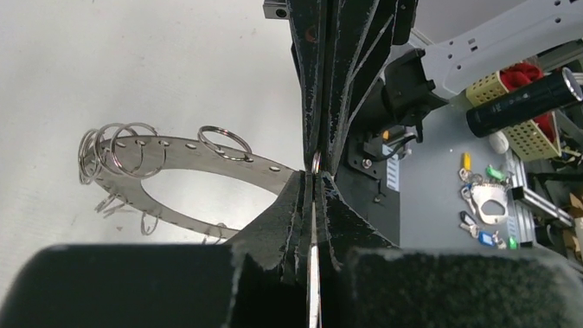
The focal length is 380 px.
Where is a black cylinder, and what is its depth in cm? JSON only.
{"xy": [554, 92], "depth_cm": 70.0}
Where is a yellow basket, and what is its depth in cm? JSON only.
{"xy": [530, 144], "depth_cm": 89.7}
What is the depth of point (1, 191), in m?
0.292
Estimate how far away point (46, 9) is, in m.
0.362
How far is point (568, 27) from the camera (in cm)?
38.9
